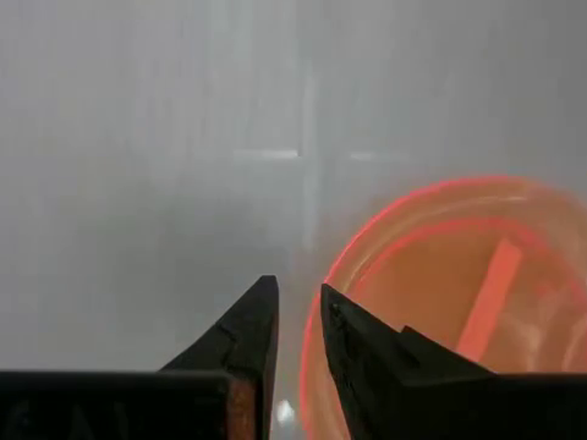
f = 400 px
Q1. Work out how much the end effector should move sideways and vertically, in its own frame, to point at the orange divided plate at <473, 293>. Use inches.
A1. To center the orange divided plate at <473, 293> on the tool axis, the gripper moves 3.3 in to the right and 1.3 in down.

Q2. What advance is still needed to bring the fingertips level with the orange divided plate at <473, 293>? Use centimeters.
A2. Something like 5.3 cm.

